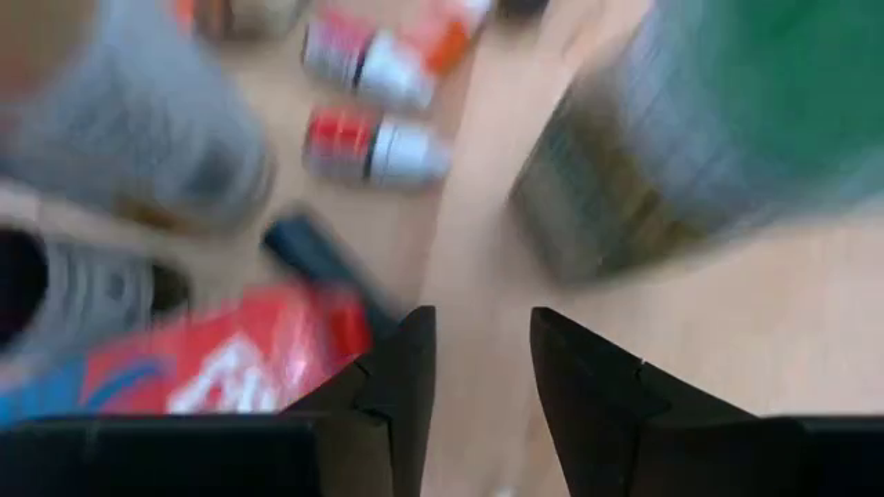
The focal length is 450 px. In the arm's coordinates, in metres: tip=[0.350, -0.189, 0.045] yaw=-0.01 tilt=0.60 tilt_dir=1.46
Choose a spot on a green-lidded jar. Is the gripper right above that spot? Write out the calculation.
Green-lidded jar: pixel (691, 126)
Where the gripper would land: (465, 340)
Gap right in the picture ≈ 0.018 m
Gap up in the picture ≈ 0.022 m
Picture right, in the arm's axes = (cos(yaw), sin(yaw)) = (cos(-0.01), sin(-0.01)) = (1.000, -0.010)
Picture up, in the arm's axes = (-sin(yaw), cos(yaw)) = (0.010, 1.000)
Move = gap right × picture right + gap up × picture up = 0.018 × (1.000, -0.010) + 0.022 × (0.010, 1.000) = (0.018, 0.022) m
Target = tip + move = (0.350, -0.189) + (0.018, 0.022) = (0.368, -0.167) m
Distance to move = √(0.018² + 0.022²) = 0.028 m
Lined up (within 0.02 m)? 0.028 ≥ 0.02, so no
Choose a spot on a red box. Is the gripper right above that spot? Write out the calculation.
Red box: pixel (209, 365)
Where the gripper would land: (465, 340)
Gap right in the picture ≈ -0.068 m
Gap up in the picture ≈ -0.009 m
Picture right, in the arm's axes = (cos(yaw), sin(yaw)) = (cos(-0.01), sin(-0.01)) = (1.000, -0.010)
Picture up, in the arm's axes = (-sin(yaw), cos(yaw)) = (0.010, 1.000)
Move = gap right × picture right + gap up × picture up = -0.068 × (1.000, -0.010) + (-0.009) × (0.010, 1.000) = (-0.068, -0.008) m
Target = tip + move = (0.350, -0.189) + (-0.068, -0.008) = (0.282, -0.197) m
Distance to move = √((-0.068)² + (-0.008)²) = 0.068 m
Lined up (within 0.02 m)? 0.068 ≥ 0.02, so no
